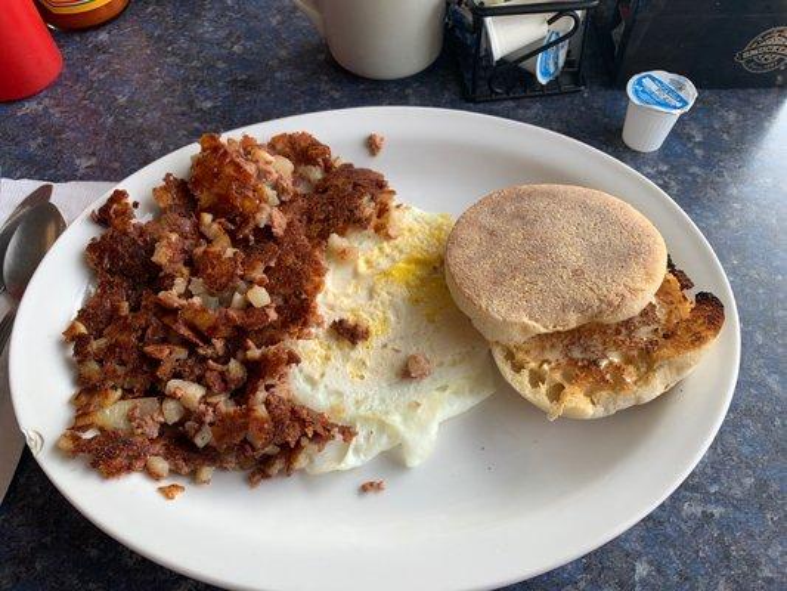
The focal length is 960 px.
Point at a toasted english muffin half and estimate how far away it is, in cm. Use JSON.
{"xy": [616, 355], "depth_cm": 40.5}
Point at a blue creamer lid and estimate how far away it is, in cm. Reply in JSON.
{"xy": [662, 90], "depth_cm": 50.4}
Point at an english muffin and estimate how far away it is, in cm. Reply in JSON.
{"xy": [578, 297], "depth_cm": 39.9}
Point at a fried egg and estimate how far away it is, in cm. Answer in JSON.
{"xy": [394, 336], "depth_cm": 42.5}
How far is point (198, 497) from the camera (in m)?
0.391
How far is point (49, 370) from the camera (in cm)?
40.7
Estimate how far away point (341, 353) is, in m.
0.419
